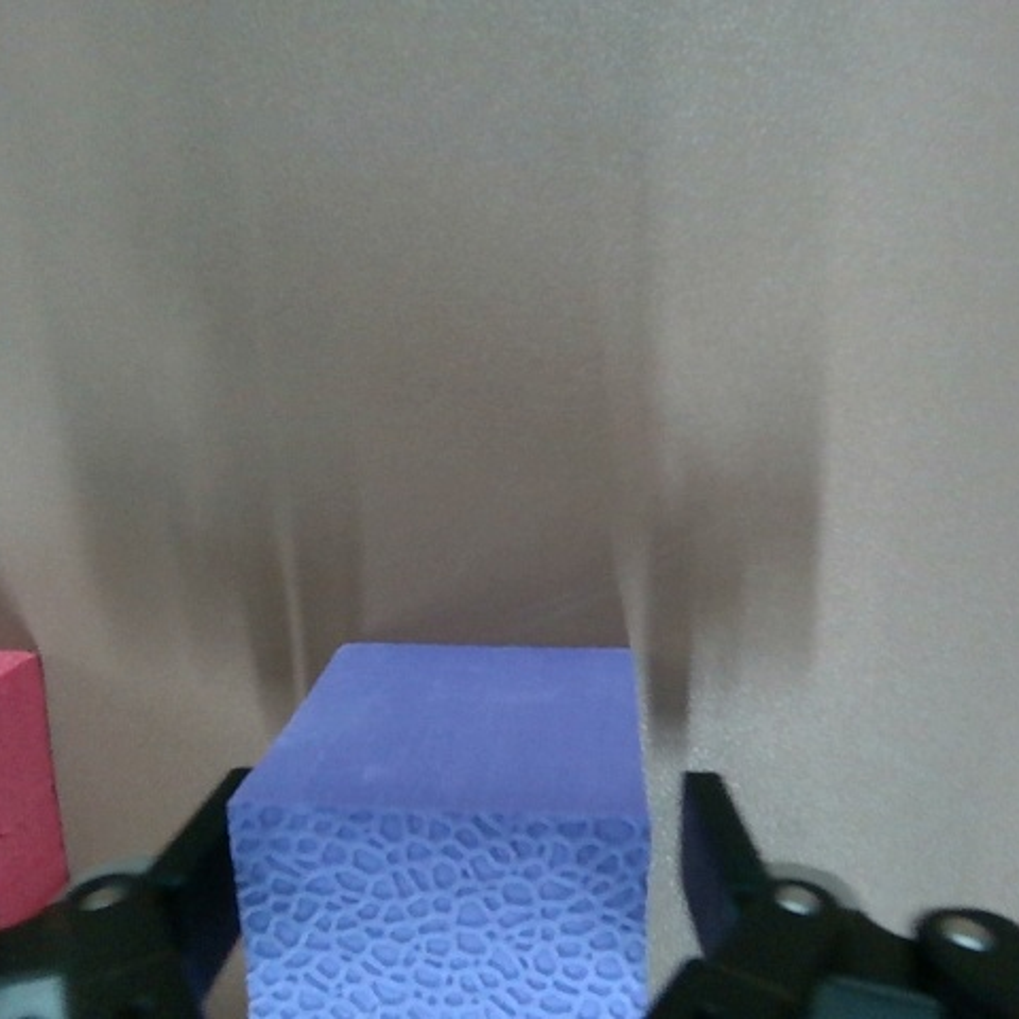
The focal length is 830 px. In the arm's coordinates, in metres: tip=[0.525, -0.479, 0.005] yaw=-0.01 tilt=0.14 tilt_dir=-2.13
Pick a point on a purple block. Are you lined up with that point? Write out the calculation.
Purple block: pixel (446, 852)
Where the gripper would land: (475, 829)
Gap right in the picture ≈ 0.003 m
Gap up in the picture ≈ 0.026 m, ignoring height (the point only appears below the landing spot because of the viewpoint)
Picture right, in the arm's axes = (cos(yaw), sin(yaw)) = (cos(-0.01), sin(-0.01)) = (1.000, -0.010)
Picture up, in the arm's axes = (-sin(yaw), cos(yaw)) = (0.010, 1.000)
Move = gap right × picture right + gap up × picture up = 0.003 × (1.000, -0.010) + 0.026 × (0.010, 1.000) = (0.003, 0.026) m
Goal = tip + move = (0.525, -0.479) + (0.003, 0.026) = (0.528, -0.453) m
Distance to move = √(0.003² + 0.026²) = 0.026 m
Lined up (within 0.02 m)? 0.026 ≥ 0.02, so no
